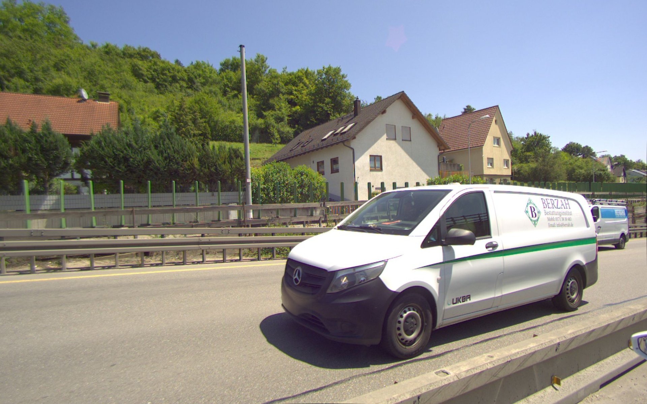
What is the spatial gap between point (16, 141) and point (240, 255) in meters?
11.7

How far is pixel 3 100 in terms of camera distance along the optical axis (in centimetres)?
2515

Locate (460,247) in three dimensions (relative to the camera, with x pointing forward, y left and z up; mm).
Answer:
(3950, -1605, -493)

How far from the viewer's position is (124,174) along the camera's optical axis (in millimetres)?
15502

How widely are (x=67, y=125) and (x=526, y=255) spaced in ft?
100

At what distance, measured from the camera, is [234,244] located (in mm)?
9047

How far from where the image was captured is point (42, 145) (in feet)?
46.3

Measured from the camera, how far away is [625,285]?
6.87 metres

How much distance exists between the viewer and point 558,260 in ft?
16.0

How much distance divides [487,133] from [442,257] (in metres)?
44.1

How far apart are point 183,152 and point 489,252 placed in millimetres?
16111

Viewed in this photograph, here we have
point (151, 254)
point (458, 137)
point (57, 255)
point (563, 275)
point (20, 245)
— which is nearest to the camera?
point (563, 275)

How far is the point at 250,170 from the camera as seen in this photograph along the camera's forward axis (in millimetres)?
19217

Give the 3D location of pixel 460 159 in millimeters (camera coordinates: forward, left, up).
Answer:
(43302, -17534, 5596)

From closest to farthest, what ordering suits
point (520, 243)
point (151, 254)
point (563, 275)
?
point (520, 243) < point (563, 275) < point (151, 254)

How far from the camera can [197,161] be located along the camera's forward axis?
17.6 metres

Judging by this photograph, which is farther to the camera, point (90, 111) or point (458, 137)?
point (458, 137)

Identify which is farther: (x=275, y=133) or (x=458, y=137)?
(x=275, y=133)

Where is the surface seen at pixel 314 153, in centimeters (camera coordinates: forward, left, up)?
(3181, 111, 475)

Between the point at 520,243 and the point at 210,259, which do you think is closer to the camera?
the point at 520,243

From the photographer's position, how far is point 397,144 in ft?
101

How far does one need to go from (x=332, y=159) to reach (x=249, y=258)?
21422 millimetres

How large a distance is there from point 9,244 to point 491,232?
8.94 m
